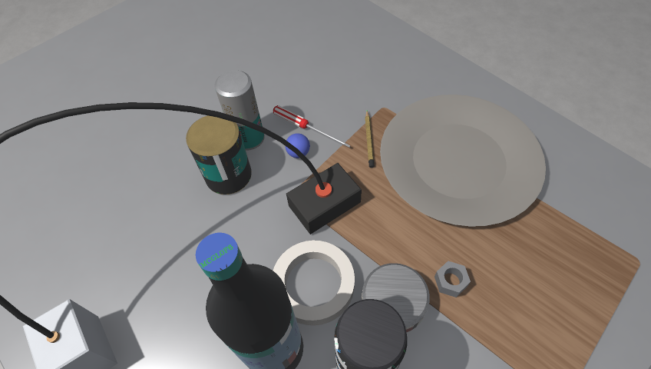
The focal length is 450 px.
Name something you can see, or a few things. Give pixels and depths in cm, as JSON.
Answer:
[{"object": "can", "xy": [399, 291], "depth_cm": 56.5}, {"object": "ball", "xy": [299, 144], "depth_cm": 69.8}, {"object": "plate", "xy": [463, 160], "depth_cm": 70.6}]

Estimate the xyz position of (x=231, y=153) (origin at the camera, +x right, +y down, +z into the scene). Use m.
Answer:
(-0.131, -0.043, 0.621)

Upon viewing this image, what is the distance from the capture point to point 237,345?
397mm

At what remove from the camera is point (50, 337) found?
50.1cm

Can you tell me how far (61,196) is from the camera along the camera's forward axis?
70.6 centimetres

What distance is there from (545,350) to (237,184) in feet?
1.550

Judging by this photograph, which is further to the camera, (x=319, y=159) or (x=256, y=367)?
(x=319, y=159)

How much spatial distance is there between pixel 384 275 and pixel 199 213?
296mm

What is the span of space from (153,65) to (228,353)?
1.862 ft

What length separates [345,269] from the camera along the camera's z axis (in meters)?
0.598

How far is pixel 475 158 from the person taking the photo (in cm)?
70.7

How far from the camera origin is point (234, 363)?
562 mm

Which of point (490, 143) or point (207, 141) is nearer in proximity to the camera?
point (207, 141)

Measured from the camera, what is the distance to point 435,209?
2.129 feet

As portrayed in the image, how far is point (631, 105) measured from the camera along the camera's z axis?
66.61 inches

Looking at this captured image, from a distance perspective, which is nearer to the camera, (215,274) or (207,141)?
(215,274)

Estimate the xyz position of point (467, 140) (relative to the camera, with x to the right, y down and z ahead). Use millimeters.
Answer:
(232, -72, 727)

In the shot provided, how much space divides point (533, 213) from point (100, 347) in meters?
0.608
